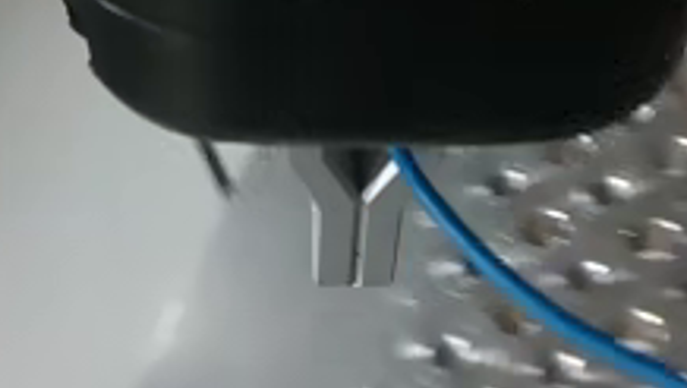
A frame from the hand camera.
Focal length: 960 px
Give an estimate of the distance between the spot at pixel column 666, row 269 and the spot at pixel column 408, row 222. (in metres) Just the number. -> 0.051
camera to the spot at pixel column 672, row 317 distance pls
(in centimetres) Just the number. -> 16.9
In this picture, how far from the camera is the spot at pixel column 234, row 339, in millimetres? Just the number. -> 193
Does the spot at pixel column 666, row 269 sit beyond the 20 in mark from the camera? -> Nope
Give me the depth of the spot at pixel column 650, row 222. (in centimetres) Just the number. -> 18.3
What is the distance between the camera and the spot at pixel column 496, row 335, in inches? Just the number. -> 7.0
